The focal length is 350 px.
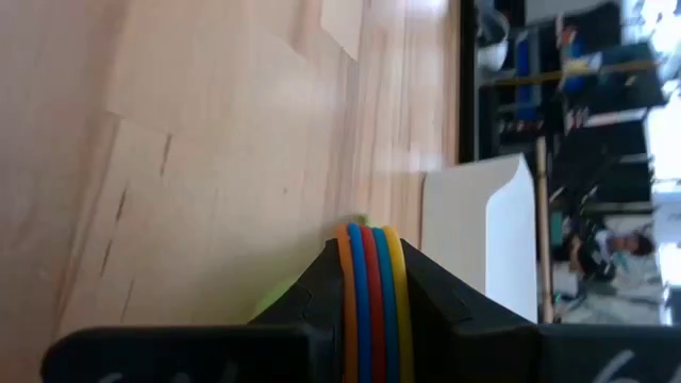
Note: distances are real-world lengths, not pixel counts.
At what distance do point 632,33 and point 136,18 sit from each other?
3510 millimetres

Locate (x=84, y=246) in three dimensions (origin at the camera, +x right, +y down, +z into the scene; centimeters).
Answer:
(-6.4, 1.4, 8.7)

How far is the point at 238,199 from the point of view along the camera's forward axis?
12.9 cm

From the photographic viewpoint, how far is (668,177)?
2.325 m

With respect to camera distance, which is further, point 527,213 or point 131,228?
point 527,213

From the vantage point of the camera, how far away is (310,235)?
16.4 cm

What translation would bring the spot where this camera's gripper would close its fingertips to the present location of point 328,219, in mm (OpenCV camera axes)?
(-14, -5, 67)

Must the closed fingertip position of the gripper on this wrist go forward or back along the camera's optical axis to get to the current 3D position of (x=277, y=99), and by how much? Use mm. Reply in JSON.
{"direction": "forward", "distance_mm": 40}

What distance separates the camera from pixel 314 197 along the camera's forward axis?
6.59 inches

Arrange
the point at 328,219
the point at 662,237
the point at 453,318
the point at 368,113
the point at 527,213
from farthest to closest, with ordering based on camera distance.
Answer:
the point at 662,237
the point at 527,213
the point at 368,113
the point at 328,219
the point at 453,318

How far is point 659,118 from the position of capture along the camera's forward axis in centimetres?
238.9

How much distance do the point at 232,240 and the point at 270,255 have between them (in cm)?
2.1

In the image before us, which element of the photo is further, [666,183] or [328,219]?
[666,183]

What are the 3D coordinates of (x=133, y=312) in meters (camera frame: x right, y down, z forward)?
(-0.057, 0.034, 0.096)

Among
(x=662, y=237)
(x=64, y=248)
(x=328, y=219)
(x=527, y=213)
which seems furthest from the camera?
(x=662, y=237)

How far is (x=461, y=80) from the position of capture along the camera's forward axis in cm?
41.6

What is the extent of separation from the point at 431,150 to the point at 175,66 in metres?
0.243

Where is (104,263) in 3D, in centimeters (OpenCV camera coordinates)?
(-6.2, 1.9, 9.1)

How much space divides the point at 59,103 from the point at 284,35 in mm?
97

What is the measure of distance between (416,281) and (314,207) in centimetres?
9.4

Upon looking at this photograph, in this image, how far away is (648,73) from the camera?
244.7 centimetres

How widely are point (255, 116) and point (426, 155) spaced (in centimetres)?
19.6

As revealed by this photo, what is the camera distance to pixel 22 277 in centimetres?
7.7

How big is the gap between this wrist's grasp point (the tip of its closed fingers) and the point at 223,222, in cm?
5.3

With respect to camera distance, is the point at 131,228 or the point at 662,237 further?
the point at 662,237

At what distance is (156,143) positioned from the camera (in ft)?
0.342

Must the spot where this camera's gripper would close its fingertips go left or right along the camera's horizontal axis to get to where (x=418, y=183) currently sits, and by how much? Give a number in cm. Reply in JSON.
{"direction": "right", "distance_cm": 5.7}
